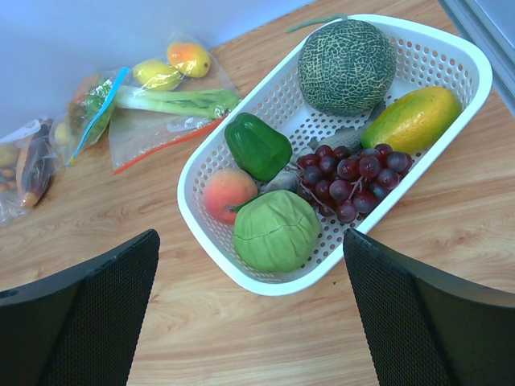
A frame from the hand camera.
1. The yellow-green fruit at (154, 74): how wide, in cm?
5.8 centimetres
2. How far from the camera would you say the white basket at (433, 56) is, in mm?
359 millimetres
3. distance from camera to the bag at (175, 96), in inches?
23.6 inches
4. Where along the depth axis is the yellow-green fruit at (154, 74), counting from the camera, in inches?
24.4 inches
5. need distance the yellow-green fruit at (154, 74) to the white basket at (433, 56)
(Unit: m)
0.490 metres
